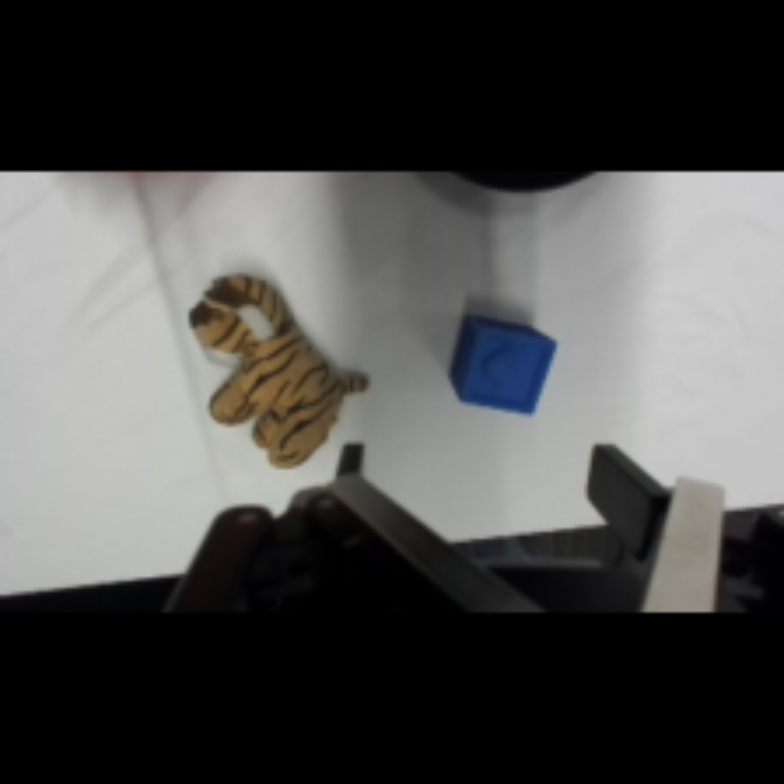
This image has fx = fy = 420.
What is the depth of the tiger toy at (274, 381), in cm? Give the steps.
Real span: about 12.0 cm
Edges: (196, 306), (327, 432)
Span in pixels = sqrt((327 - 196)^2 + (432 - 306)^2) = 182 px
Depth = focal length * real span / span in pixels = 420 * 12.0 / 182 = 27.7 cm
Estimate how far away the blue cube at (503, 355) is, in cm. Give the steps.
Real span: about 6.0 cm
Edges: (491, 409), (511, 323)
Span in pixels = sqrt((511 - 491)^2 + (409 - 323)^2) = 88 px
Depth = focal length * real span / span in pixels = 420 * 6.0 / 88 = 28.6 cm
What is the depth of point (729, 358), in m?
0.346
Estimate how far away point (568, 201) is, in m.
0.305
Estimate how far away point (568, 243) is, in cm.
31.4
